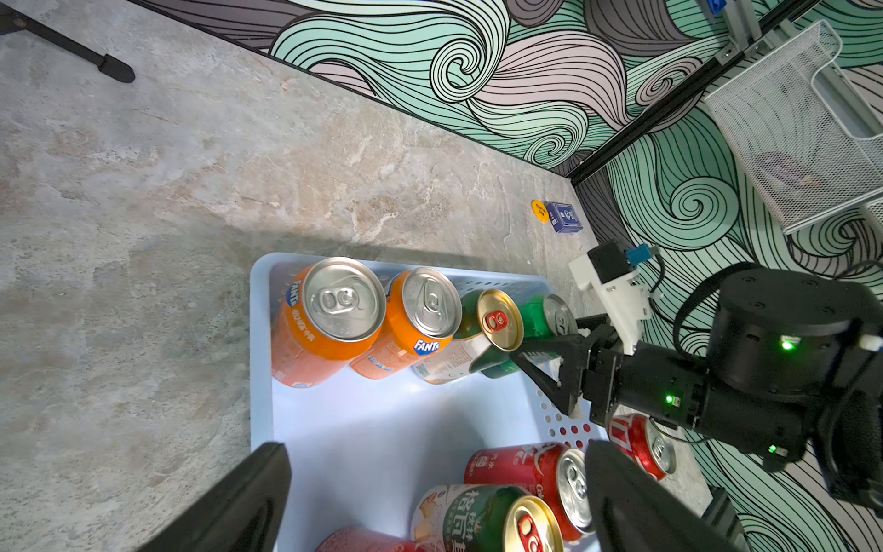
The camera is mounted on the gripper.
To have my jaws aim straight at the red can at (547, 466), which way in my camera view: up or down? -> Down
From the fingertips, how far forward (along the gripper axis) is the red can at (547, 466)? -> 0.092 m
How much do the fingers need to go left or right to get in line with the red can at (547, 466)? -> 0.087 m to the right
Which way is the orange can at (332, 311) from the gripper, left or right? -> Left
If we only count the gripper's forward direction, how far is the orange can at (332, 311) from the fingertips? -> 0.097 m
